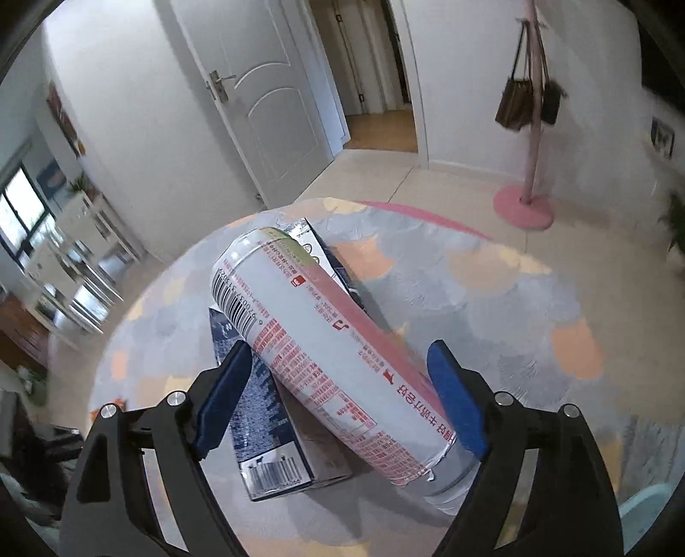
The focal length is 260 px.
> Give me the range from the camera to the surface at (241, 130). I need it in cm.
122.2
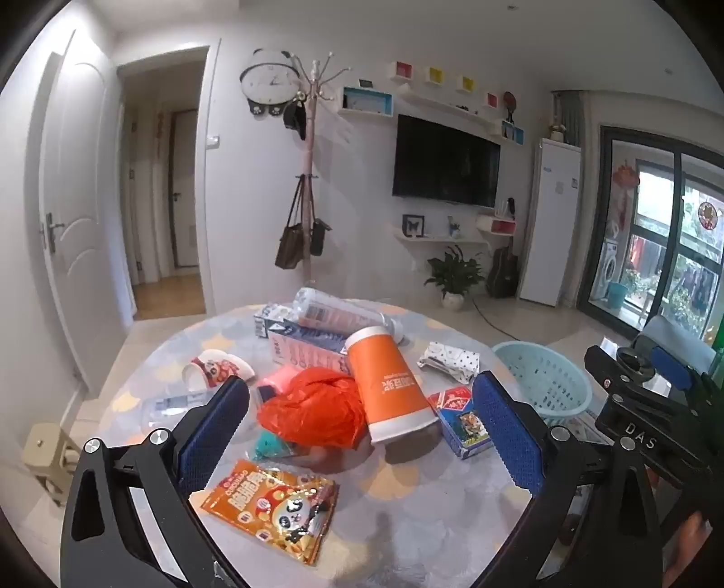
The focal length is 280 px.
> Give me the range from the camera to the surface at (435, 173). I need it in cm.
192.9
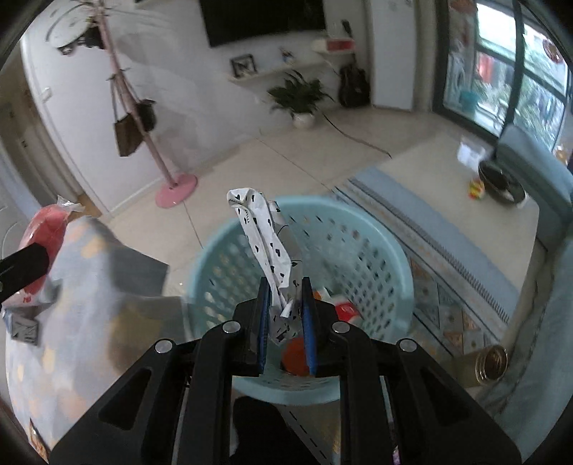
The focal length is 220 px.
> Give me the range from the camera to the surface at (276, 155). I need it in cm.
158.8
